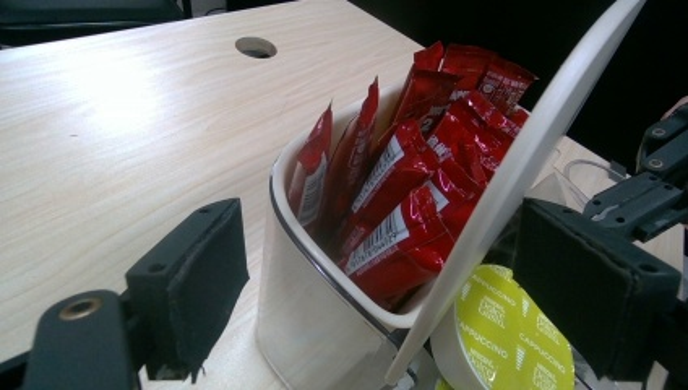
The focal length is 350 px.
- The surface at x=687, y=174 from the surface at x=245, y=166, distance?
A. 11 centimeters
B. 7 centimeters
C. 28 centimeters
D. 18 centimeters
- C
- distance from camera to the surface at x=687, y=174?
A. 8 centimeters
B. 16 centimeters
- B
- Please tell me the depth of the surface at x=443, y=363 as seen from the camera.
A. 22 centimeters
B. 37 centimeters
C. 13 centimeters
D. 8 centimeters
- C
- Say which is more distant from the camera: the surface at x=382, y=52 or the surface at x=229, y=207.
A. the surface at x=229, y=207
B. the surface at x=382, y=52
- B
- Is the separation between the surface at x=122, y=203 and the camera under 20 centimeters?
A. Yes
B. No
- B
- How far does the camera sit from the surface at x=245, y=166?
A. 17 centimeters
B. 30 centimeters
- B
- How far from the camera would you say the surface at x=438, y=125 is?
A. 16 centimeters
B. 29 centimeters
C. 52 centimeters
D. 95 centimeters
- A
